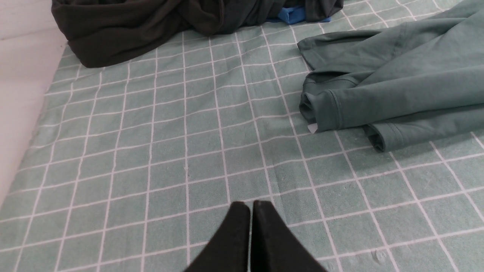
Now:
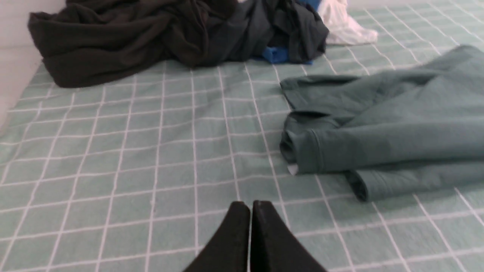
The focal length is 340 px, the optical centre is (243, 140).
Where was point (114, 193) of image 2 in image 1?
[150, 162]
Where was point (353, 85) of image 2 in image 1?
[371, 40]
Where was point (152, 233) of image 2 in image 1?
[189, 195]
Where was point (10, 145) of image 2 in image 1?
[52, 127]
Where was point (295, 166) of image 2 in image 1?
[315, 125]
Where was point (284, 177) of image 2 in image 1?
[305, 135]
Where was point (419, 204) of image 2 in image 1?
[435, 149]
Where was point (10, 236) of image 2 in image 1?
[67, 206]
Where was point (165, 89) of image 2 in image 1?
[185, 60]
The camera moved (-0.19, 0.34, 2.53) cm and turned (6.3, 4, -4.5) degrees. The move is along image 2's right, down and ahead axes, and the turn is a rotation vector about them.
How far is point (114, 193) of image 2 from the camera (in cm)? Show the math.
In image 1: (150, 162)
Lens distortion: small
With the camera's turn undone = (150, 162) rotated by (-6.3, -4, 4.5) degrees = (120, 192)
Parallax in x = 120 − 114 = 6 px, too small to triangulate
Depth by eye ≈ 39.9 cm
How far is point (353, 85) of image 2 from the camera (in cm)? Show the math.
In image 1: (371, 40)
Lens distortion: small
With the camera's turn undone = (371, 40) rotated by (-6.3, -4, 4.5) degrees = (347, 90)
Parallax in x = 347 − 353 = -6 px, too small to triangulate
Depth by eye ≈ 46.0 cm
